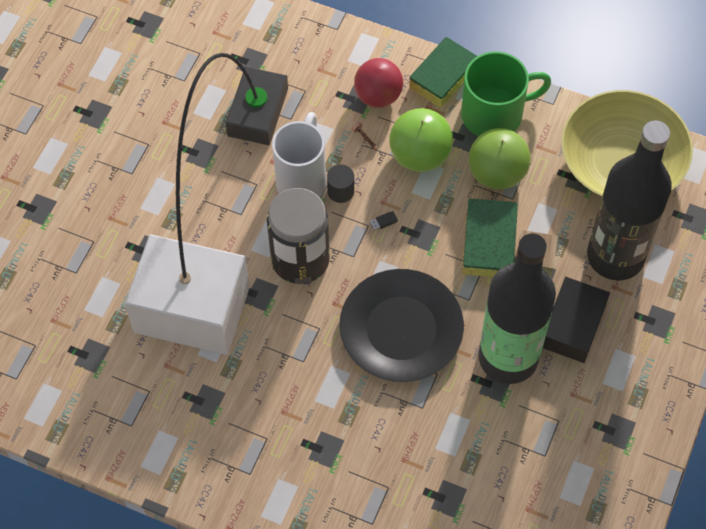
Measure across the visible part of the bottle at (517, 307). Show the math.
True span ≈ 7.4 cm
Edge pixels: (487, 300), (550, 316)
Apparent span = √((550 − 487)² + (316 − 300)²) = 65 px
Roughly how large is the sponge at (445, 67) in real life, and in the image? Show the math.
True span ≈ 9.1 cm
Edge pixels: (422, 95), (464, 47)
Apparent span = √((464 − 422)² + (95 − 47)²) = 64 px
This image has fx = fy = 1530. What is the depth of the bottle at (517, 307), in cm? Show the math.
Distance = focal length × true span ÷ apparent span = 1530 × 7.4 ÷ 65 = 174.2 cm
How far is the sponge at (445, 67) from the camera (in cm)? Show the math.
Distance = focal length × true span ÷ apparent span = 1530 × 9.1 ÷ 64 = 217.5 cm
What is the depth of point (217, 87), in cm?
209.7
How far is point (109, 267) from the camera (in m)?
1.973
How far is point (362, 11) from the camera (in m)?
3.017
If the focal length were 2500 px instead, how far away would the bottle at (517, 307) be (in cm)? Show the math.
Distance = focal length × true span ÷ apparent span = 2500 × 7.4 ÷ 65 = 284.6 cm
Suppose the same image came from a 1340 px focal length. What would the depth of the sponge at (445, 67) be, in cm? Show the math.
Distance = focal length × true span ÷ apparent span = 1340 × 9.1 ÷ 64 = 190.5 cm
